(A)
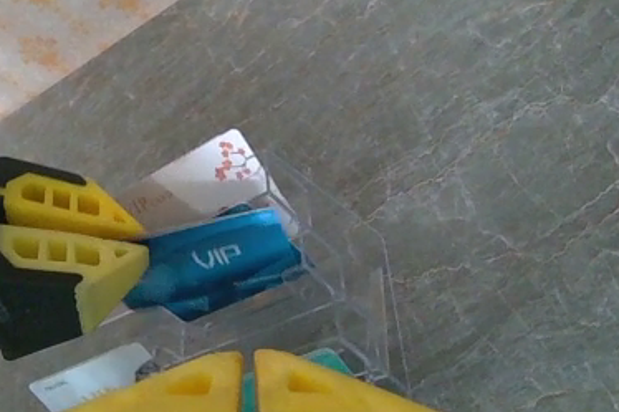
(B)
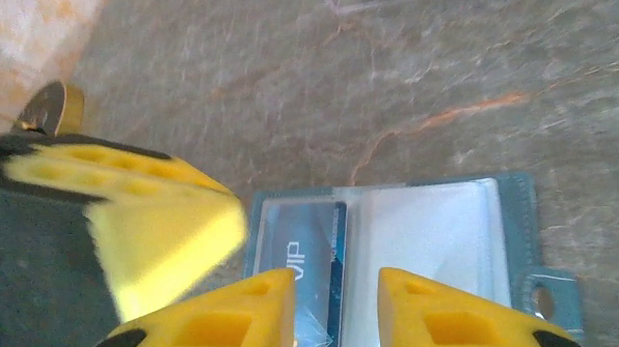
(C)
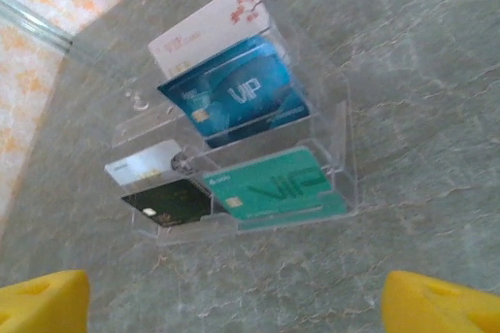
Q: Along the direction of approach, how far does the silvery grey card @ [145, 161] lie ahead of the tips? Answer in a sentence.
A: Counting only the direction the gripper points, the silvery grey card @ [145, 161] is ahead of the jaw tips by 0.196 meters.
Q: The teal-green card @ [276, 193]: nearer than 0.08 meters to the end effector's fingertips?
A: No.
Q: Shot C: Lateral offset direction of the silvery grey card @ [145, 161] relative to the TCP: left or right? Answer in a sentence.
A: Relative to the gripper, the silvery grey card @ [145, 161] is on the left.
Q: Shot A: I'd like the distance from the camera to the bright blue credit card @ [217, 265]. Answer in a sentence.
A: The camera is separated from the bright blue credit card @ [217, 265] by 0.288 meters.
